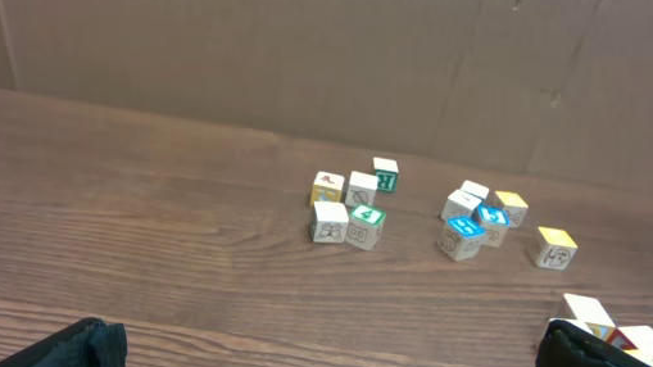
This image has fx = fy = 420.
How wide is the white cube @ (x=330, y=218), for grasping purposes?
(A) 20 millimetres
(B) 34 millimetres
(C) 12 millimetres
B
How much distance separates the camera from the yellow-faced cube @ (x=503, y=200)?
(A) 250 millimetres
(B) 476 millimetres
B
